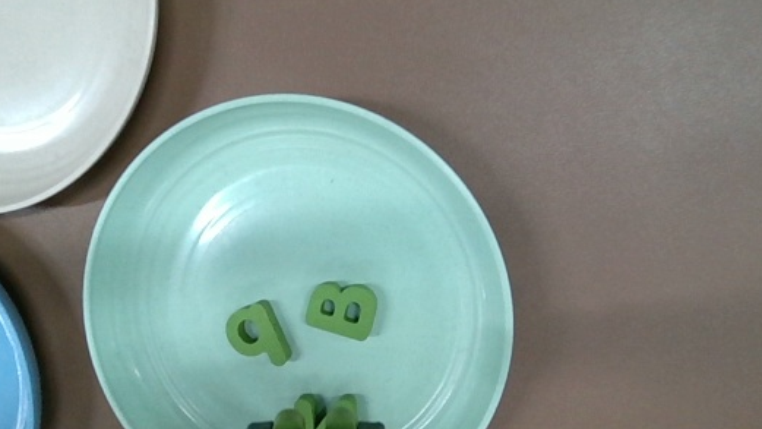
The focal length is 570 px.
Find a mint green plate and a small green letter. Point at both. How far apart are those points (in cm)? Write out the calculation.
Mint green plate: at (269, 198), depth ≈ 26.7 cm
Small green letter: at (253, 330), depth ≈ 27.7 cm
Difference in the image plane ≈ 6.4 cm
Depth difference = 27.7 - 26.7 = 1.0 cm
Straight-line distance = √(difference in the image plane² + depth difference²) = √(6.4² + 1.0²) = 6.5 cm
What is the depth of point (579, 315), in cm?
25.6
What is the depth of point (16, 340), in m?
0.282
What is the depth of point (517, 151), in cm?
25.1
